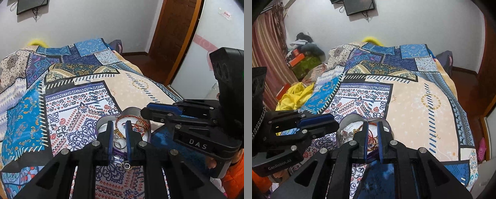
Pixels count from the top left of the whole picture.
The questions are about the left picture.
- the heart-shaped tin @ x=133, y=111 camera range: 0.20 m
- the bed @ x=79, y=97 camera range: 0.24 m
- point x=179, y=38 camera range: 1.31 m
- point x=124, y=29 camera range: 1.41 m
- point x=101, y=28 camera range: 1.19 m
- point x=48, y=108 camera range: 0.19 m
